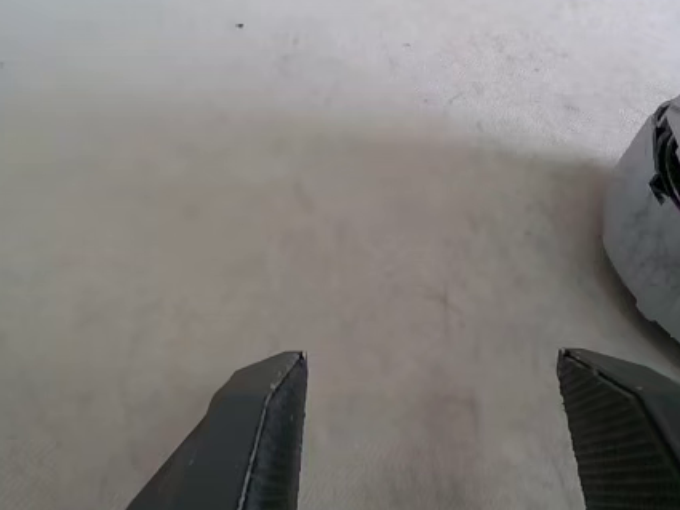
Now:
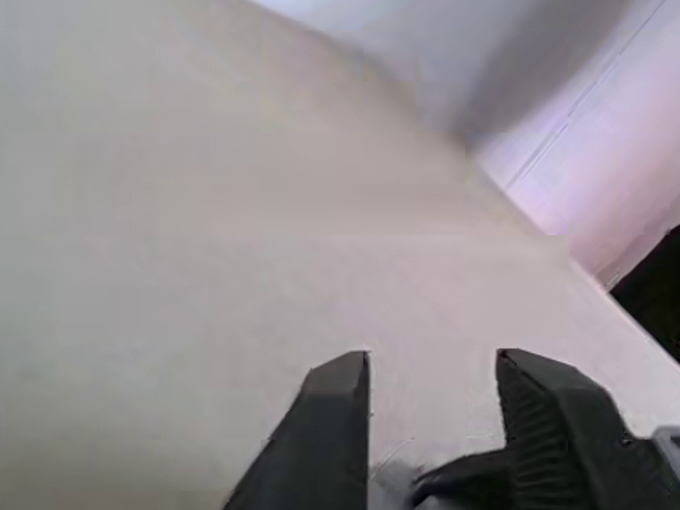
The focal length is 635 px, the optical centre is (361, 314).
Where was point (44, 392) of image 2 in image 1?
[330, 84]
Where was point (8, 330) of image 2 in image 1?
[283, 40]
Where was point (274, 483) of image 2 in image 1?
on the gripper
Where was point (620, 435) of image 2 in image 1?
on the gripper
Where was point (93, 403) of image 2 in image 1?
[374, 91]
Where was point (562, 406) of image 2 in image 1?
on the gripper
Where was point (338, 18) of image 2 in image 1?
out of view
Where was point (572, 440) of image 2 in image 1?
on the gripper
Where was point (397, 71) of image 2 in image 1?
out of view
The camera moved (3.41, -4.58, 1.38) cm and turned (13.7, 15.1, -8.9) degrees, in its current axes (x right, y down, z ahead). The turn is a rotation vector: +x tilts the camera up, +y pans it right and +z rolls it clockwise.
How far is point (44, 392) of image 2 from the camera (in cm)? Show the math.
Match in image 1: (330, 84)
Lens distortion: small
Corrected for the turn = (330, 84) rotated by (-13.7, -15.1, 8.9) degrees = (187, 224)
Disparity in y = 224 - 392 = -168 px
Pixels from centre = 224 - 314 = -90 px
Depth = (focal length * move down - pixels from centre * move ahead) / disparity = (635 * (-4.58) - (-90) * 1.38) / (-168) = (-2908.3 - (-124.2)) / (-168) = -2784.1 / (-168) = 16.6 cm
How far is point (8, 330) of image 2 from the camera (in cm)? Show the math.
Match in image 1: (283, 40)
Lens distortion: small
Corrected for the turn = (283, 40) rotated by (-13.7, -15.1, 8.9) degrees = (148, 174)
Disparity in y = 174 - 330 = -156 px
Pixels from centre = 174 - 314 = -140 px
Depth = (focal length * move down - pixels from centre * move ahead) / disparity = (635 * (-4.58) - (-140) * 1.38) / (-156) = (-2908.3 - (-193.2)) / (-156) = -2715.1 / (-156) = 17.4 cm
